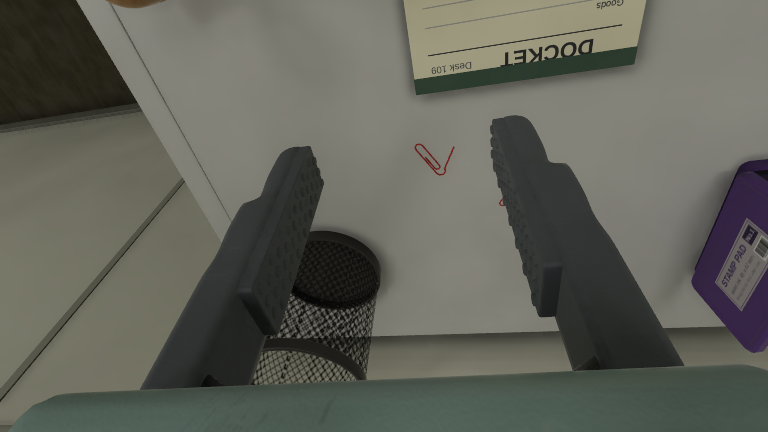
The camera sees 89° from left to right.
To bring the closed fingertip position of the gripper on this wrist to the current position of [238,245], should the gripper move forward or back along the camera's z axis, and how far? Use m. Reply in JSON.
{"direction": "back", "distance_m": 0.042}

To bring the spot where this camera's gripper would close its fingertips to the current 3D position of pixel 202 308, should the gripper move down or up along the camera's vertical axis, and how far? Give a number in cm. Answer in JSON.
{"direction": "down", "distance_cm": 4.3}

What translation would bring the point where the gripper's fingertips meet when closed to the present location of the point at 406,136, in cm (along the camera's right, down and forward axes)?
(0.7, -2.3, 10.3)

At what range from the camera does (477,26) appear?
0.610ft

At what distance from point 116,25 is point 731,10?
0.991 feet

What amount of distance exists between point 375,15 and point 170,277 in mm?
460

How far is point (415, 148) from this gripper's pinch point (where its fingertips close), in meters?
0.11

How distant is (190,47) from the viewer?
21.4 centimetres

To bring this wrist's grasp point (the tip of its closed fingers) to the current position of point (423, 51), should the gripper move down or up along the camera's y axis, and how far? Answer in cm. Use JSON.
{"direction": "up", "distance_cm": 5.7}

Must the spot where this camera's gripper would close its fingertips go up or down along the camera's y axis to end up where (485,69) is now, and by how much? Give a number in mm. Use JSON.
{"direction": "up", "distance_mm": 49}

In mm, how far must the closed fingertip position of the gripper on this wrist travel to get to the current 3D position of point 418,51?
85

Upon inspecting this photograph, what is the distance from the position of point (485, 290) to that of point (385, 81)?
185 mm

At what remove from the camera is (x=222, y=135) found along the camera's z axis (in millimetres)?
247

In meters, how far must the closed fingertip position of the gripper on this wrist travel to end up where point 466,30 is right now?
0.09

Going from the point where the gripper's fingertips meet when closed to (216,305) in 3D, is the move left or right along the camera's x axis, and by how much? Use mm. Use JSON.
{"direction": "left", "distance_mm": 39}

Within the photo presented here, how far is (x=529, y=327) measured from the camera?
1.122 ft

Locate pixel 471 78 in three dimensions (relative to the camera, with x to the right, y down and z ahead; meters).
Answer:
(0.045, -0.070, 0.201)

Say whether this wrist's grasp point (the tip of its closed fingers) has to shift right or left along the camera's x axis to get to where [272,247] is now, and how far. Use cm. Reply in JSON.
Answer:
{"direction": "left", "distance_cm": 3.2}

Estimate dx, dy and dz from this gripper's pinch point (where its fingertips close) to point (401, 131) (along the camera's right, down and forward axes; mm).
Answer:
(4, -25, 102)

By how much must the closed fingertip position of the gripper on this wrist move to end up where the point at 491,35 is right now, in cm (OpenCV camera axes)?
(4.5, -6.1, 5.5)
